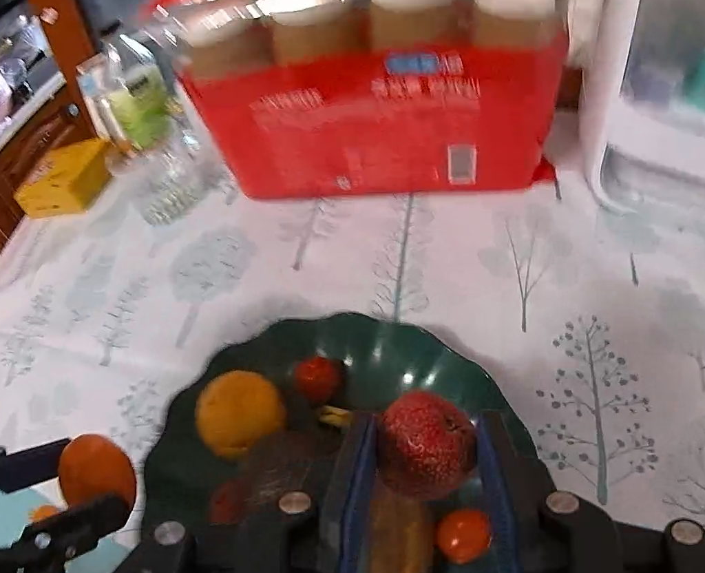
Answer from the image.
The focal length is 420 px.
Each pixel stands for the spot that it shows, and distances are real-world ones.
What is the direct line distance between pixel <542, 29> and pixel <306, 80>?
=> 16.0 cm
For this image, determine the depth of pixel <210, 539>.
=> 7.4 cm
Which of these two is further from the camera: pixel <542, 29>, pixel <540, 122>?
=> pixel <540, 122>
How far into the scene is pixel <342, 264>, counting from the camera?
=> 33.1 cm
Going by depth from the camera, is pixel <373, 276> the nearer one relative to pixel <264, 341>?
=> no
depth of pixel <306, 80>
=> 26.6 cm
What is the distance between pixel <540, 122> and pixel <264, 341>, measured point to point?
=> 25.6 cm
Work out how far pixel <342, 264> is from pixel <373, 276>.
=> 2.9 cm
